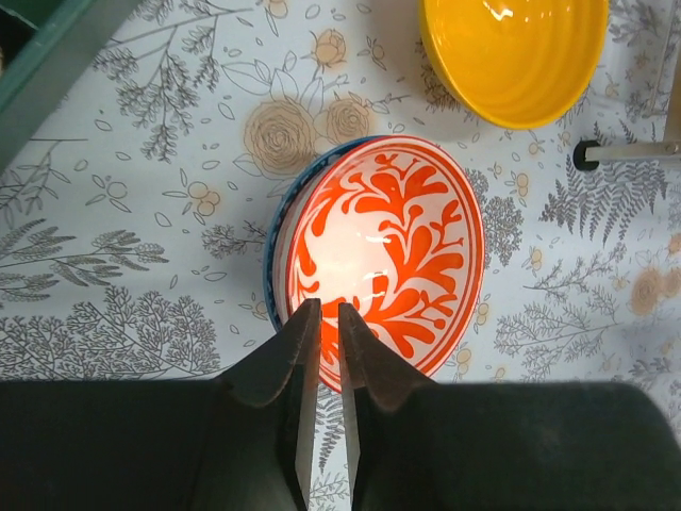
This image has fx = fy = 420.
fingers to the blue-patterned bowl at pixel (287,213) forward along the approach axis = 4 cm
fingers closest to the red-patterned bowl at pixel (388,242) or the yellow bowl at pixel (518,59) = the red-patterned bowl
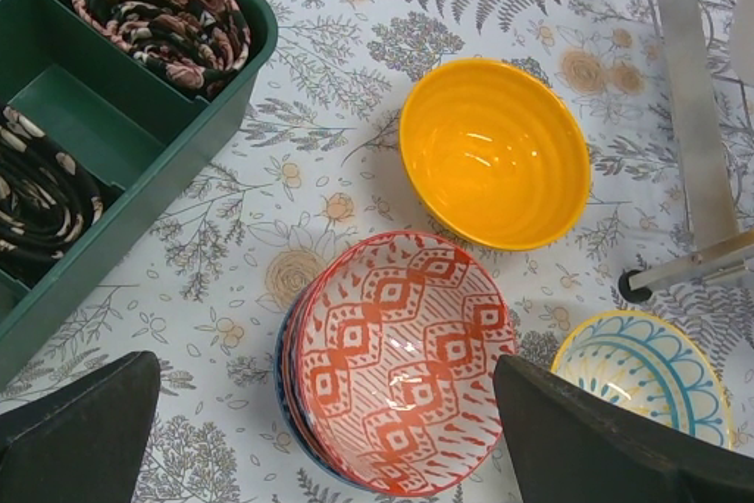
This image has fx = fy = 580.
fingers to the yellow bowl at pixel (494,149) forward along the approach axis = 24 cm
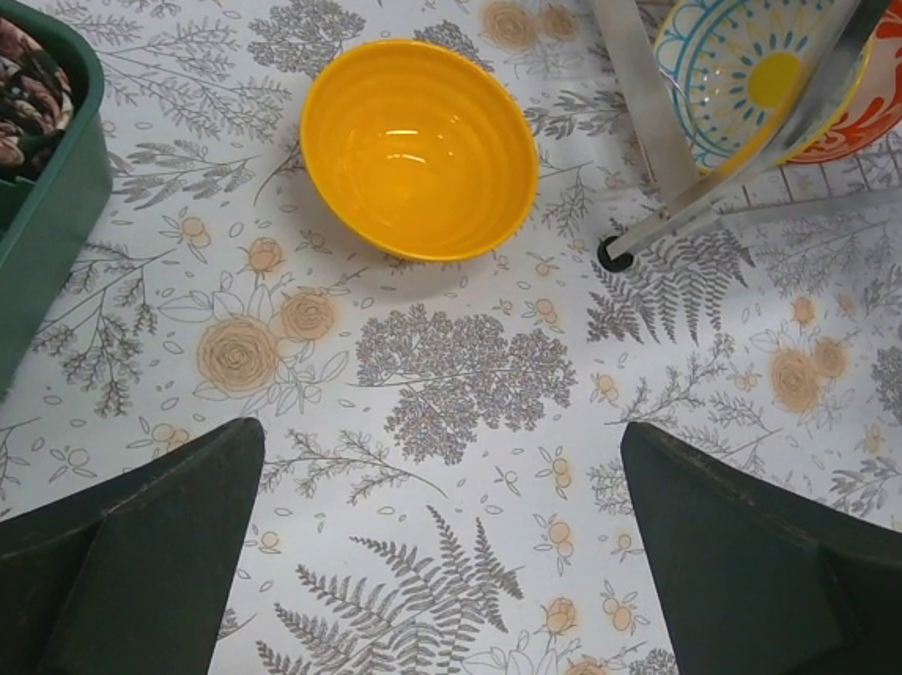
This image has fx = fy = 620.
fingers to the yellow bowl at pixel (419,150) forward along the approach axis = 24 cm
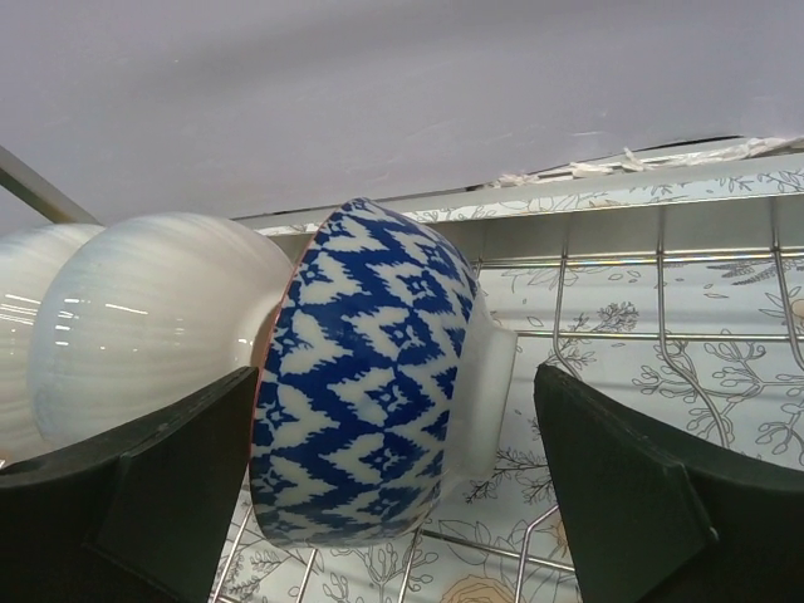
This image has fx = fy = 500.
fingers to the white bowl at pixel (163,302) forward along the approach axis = 2 cm
